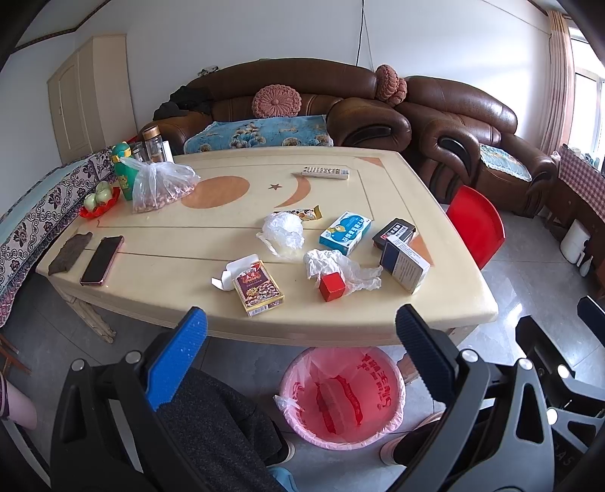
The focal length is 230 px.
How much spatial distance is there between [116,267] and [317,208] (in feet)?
1.563

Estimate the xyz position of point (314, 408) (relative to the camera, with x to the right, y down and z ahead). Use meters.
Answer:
(0.035, 0.471, 0.544)

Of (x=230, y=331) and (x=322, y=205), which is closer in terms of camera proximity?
(x=230, y=331)

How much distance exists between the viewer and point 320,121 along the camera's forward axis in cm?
136.0

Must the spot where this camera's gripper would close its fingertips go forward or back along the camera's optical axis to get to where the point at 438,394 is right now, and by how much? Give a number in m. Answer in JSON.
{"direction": "back", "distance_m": 0.068}

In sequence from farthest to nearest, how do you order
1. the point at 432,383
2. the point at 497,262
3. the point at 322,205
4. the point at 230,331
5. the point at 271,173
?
the point at 497,262
the point at 271,173
the point at 322,205
the point at 230,331
the point at 432,383

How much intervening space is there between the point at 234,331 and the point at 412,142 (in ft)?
4.889

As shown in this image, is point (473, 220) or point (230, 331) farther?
point (473, 220)

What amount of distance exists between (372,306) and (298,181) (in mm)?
436

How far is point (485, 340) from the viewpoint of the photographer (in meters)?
0.674

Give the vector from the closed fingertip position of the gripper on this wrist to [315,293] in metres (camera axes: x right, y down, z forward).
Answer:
(0.020, 0.043, 0.228)

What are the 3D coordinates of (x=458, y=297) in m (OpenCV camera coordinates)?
(0.272, 0.094, 0.334)

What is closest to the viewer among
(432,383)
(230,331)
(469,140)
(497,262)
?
(432,383)

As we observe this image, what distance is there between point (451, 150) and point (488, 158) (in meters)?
0.337

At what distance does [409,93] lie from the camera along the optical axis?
4.875 ft

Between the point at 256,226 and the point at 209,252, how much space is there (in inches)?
4.58

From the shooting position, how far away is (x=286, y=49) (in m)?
1.488

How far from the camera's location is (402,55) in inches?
55.46

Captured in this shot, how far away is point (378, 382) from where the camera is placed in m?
0.478

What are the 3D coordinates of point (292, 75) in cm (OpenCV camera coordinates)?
(-7.5, -130.1, 146.8)

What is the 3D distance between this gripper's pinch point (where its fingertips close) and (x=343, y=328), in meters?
0.217

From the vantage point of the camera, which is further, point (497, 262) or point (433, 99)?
point (433, 99)

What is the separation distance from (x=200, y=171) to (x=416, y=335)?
0.840 m

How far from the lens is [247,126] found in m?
1.325

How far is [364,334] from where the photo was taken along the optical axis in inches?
12.75

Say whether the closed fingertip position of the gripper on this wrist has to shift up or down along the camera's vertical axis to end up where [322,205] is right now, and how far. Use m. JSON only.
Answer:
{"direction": "up", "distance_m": 0.125}

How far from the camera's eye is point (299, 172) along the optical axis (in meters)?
0.698
